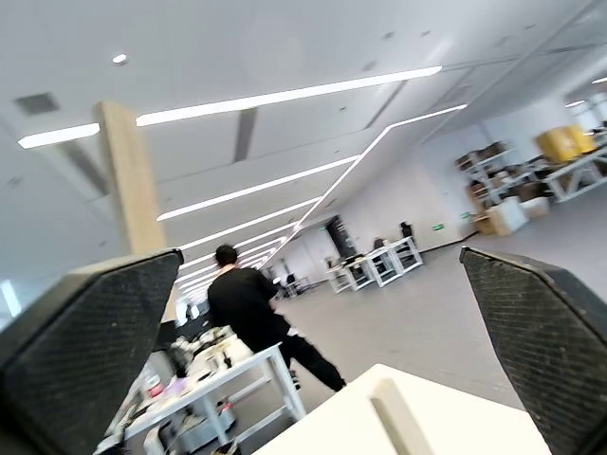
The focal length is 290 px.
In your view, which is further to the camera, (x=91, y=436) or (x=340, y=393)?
(x=340, y=393)

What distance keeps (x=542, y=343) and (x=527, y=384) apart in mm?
13

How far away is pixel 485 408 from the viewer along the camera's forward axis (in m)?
0.524

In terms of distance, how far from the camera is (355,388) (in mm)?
832

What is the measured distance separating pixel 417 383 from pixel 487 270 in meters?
0.739

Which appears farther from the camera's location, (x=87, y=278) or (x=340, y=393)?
(x=340, y=393)

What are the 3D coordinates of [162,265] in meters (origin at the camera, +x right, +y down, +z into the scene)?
(-0.044, 0.007, 0.084)

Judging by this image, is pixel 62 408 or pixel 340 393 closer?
pixel 62 408

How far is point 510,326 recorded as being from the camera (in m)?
0.074

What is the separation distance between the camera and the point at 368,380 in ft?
2.733

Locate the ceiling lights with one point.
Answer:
(285, 95)

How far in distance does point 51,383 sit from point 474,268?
104 millimetres

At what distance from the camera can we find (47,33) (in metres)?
1.387

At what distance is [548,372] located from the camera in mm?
62

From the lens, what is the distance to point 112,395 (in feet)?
0.209

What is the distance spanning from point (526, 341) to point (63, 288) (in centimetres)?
10.1

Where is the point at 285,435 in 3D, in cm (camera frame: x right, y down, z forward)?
(-7.7, 51.8, 77.0)

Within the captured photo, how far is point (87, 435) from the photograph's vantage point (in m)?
0.056
